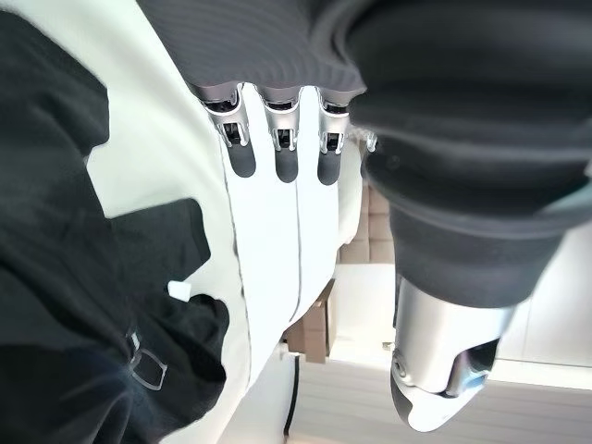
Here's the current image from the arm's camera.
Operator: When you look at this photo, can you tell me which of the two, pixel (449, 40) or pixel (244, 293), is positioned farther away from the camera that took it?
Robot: Pixel (244, 293).
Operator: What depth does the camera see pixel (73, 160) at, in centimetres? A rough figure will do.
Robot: About 24 cm.
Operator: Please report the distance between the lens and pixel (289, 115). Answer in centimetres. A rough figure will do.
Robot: About 14 cm.
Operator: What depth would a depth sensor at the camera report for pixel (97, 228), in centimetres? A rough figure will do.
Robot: About 24 cm.
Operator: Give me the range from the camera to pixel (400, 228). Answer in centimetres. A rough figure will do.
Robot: About 7 cm.
